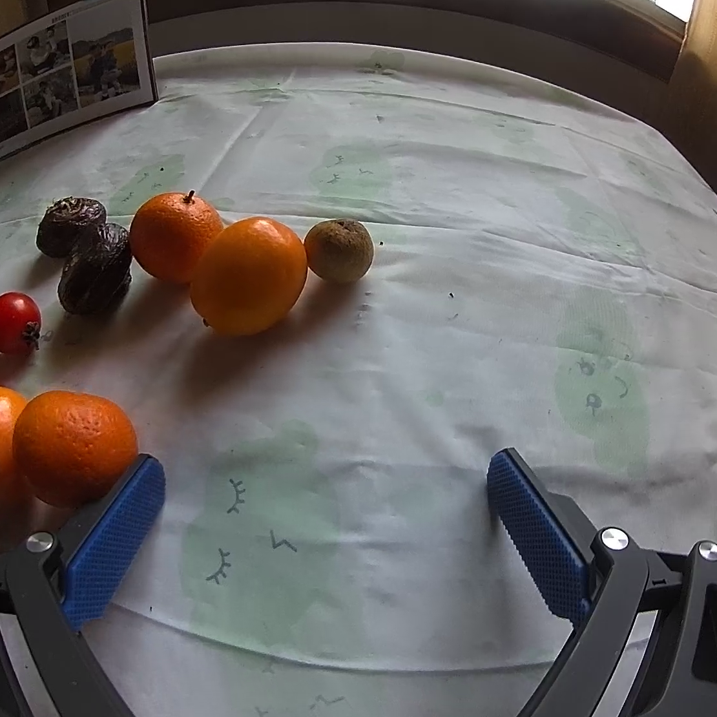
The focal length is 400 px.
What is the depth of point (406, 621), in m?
0.086
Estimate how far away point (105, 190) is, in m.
0.214
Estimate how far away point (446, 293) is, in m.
0.154
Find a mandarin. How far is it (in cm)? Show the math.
Position in the image: (251, 274)
Edges: (206, 321), (294, 233)
Size in the image = sqrt((294 - 206)**2 + (321 - 233)**2) = 124 px
Actual size ~ 4.2 cm
Depth = focal length * actual size / size in the image = 400 * 4.2 / 124 = 13.5 cm
